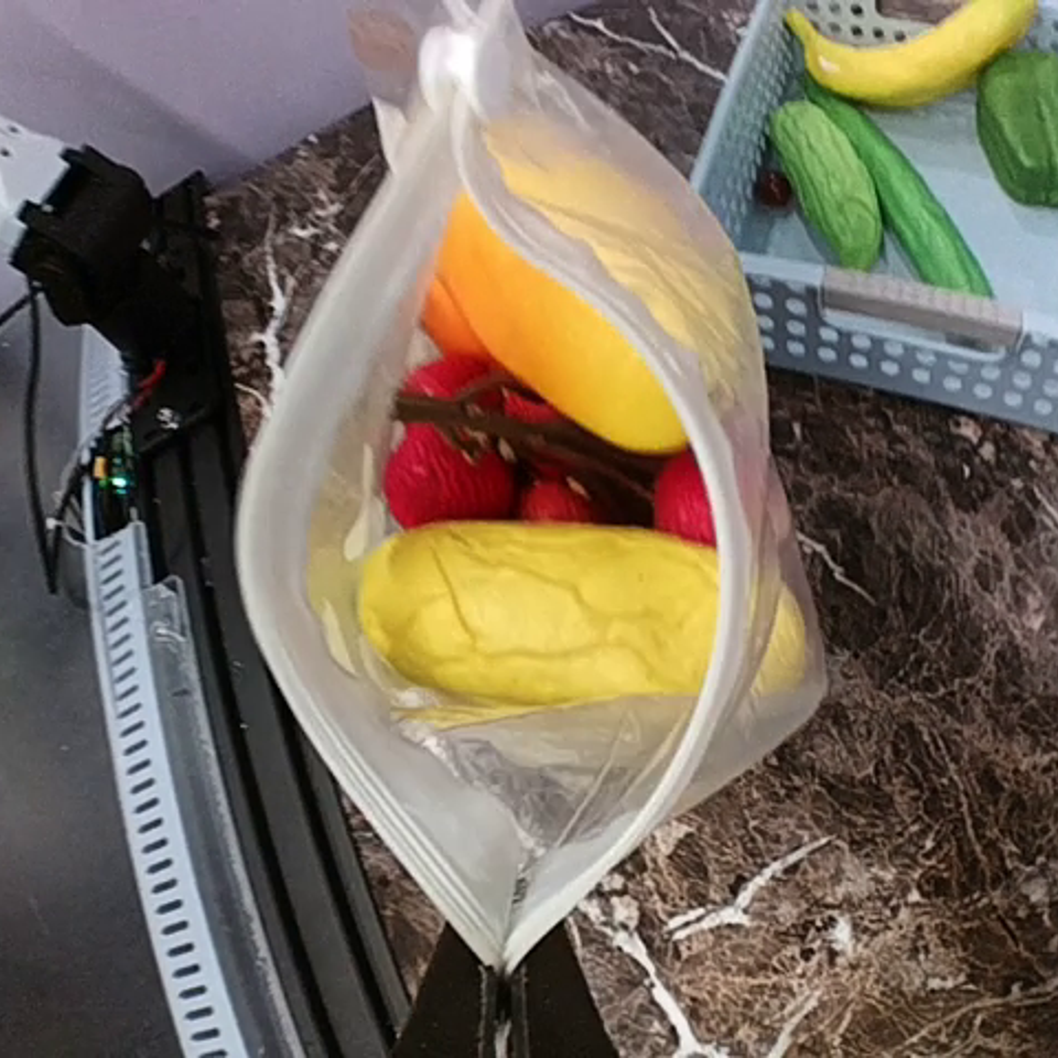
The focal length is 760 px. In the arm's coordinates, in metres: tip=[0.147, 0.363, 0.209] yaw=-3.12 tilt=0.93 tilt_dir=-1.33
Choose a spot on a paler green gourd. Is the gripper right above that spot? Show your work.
Paler green gourd: at (827, 177)
Going straight down, the gripper lands at: (647, 886)
Offset right in the picture ≈ 0.127 m
Offset up in the picture ≈ 0.312 m
Picture right, in the arm's axes = (cos(yaw), sin(yaw)) = (cos(-3.12), sin(-3.12)) = (-1.000, -0.022)
Picture up, in the arm's axes = (-sin(yaw), cos(yaw)) = (0.022, -1.000)
Move = offset right × picture right + offset up × picture up = 0.127 × (-1.000, -0.022) + 0.312 × (0.022, -1.000) = (-0.120, -0.315) m
New position = tip + move = (0.147, 0.363) + (-0.120, -0.315) = (0.027, 0.048) m
Length of the move = √((-0.120)² + (-0.315)²) = 0.337 m
Lined up (within 0.02 m)? 0.337 ≥ 0.02, so no
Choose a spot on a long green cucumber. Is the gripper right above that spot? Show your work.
Long green cucumber: at (931, 241)
Going straight down, the gripper lands at: (647, 886)
Offset right in the picture ≈ 0.171 m
Offset up in the picture ≈ 0.271 m
Picture right, in the arm's axes = (cos(yaw), sin(yaw)) = (cos(-3.12), sin(-3.12)) = (-1.000, -0.022)
Picture up, in the arm's axes = (-sin(yaw), cos(yaw)) = (0.022, -1.000)
Move = offset right × picture right + offset up × picture up = 0.171 × (-1.000, -0.022) + 0.271 × (0.022, -1.000) = (-0.165, -0.275) m
New position = tip + move = (0.147, 0.363) + (-0.165, -0.275) = (-0.018, 0.088) m
Length of the move = √((-0.165)² + (-0.275)²) = 0.321 m
Lined up (within 0.02 m)? 0.321 ≥ 0.02, so no
